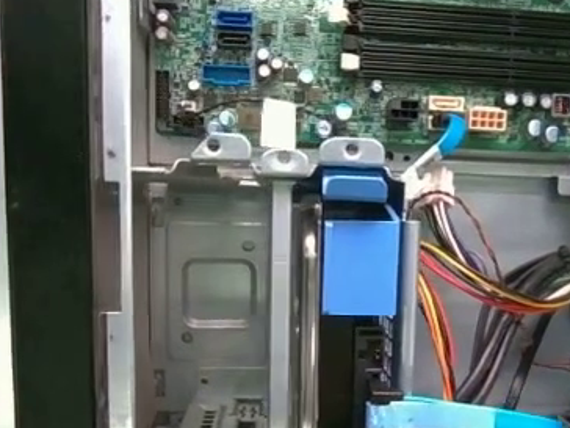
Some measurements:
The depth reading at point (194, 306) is 32.4 centimetres.
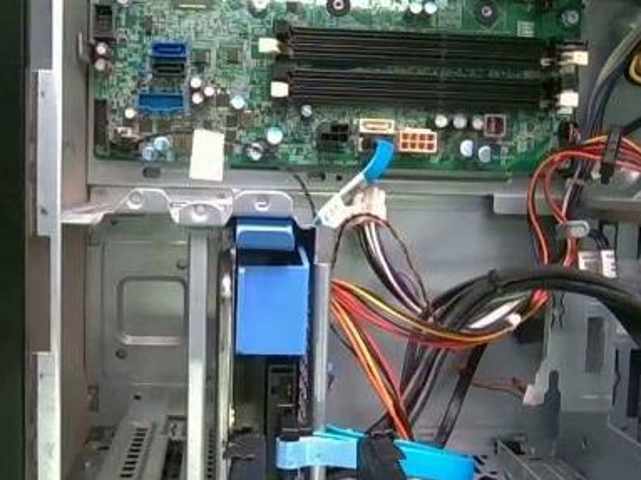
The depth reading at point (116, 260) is 33.8 centimetres.
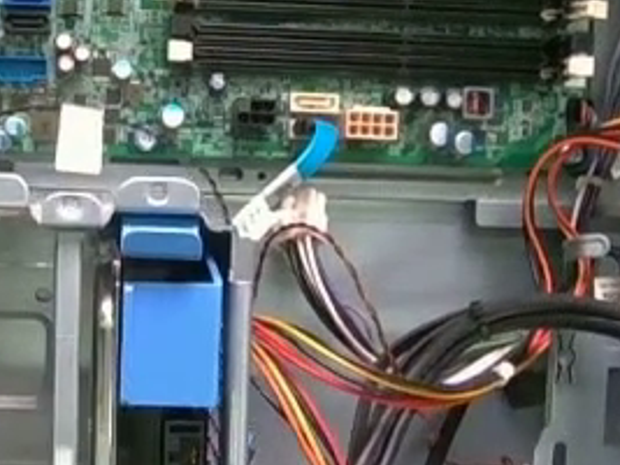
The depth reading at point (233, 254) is 20.3 centimetres.
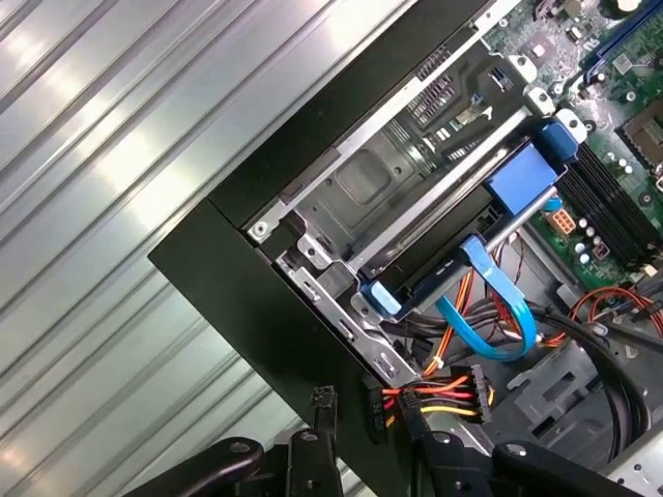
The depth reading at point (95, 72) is 32.3 centimetres.
